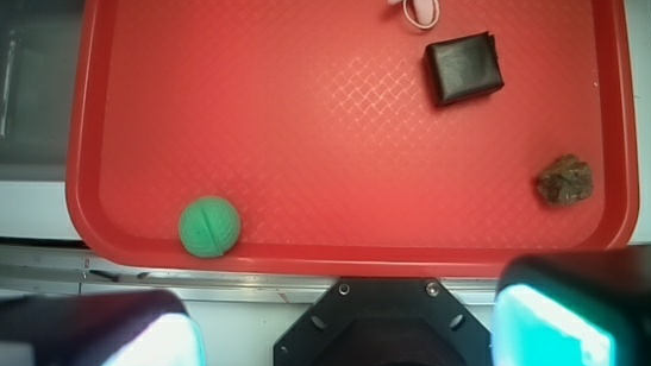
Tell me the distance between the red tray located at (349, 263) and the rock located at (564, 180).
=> 160 millimetres
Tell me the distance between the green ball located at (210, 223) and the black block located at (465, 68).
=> 202 millimetres
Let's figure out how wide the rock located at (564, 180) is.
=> 38 millimetres
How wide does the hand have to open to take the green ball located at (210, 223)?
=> 39 millimetres
